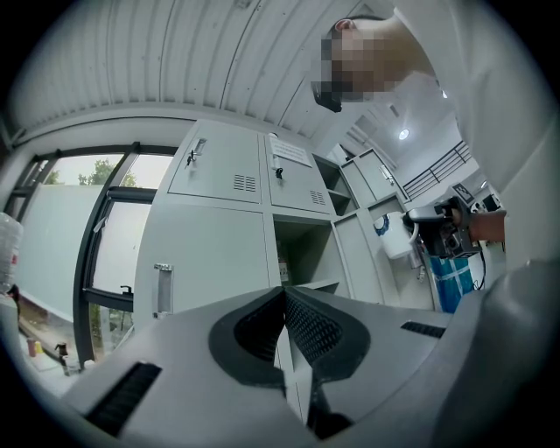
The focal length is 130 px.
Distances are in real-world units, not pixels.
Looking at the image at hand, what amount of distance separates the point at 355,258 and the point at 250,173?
0.457m

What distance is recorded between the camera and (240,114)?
4.137ft

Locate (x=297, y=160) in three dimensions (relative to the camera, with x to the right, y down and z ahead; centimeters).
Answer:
(7.3, -29.3, 58.5)

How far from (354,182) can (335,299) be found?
841 mm

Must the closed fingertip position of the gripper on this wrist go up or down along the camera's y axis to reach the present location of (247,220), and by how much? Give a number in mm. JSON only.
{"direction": "up", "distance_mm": 58}

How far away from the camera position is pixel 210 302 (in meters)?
0.221

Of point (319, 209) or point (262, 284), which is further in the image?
point (319, 209)

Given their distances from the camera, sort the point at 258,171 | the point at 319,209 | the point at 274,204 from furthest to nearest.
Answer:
the point at 319,209, the point at 258,171, the point at 274,204

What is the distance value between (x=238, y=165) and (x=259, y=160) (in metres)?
0.096

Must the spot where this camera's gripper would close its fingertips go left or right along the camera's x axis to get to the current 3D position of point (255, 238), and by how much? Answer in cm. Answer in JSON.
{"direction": "left", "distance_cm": 7.3}

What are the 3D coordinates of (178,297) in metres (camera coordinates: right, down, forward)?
(-0.198, 0.146, 0.197)

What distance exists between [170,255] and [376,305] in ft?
1.087

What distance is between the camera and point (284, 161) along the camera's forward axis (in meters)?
0.542

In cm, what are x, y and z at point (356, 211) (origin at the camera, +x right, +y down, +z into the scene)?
(26.7, -4.1, 43.2)

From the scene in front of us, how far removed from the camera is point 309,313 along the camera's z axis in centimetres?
7.5

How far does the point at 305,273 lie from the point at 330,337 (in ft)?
2.005

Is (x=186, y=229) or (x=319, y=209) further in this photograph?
(x=319, y=209)

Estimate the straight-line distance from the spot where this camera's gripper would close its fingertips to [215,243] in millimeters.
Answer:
231

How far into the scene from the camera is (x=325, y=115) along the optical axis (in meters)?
1.395

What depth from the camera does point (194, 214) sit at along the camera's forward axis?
0.931 feet

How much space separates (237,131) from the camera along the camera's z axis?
50.9cm

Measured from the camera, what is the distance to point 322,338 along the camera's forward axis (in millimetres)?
61

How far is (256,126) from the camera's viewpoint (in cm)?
129.0

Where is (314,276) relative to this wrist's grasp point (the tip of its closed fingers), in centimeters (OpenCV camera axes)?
(14.3, 19.1, 46.0)

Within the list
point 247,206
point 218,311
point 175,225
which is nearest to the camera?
point 218,311

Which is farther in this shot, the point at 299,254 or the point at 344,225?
the point at 299,254

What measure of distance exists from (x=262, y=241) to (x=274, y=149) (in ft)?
1.437
